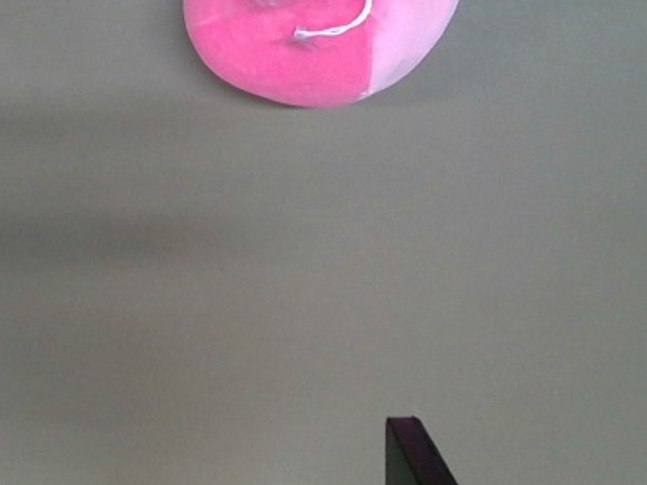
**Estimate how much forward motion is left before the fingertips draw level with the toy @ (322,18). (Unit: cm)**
24.5 cm or so.

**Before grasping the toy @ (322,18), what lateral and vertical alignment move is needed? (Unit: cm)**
6.6 cm to the right and 13.3 cm up, then it's aligned.

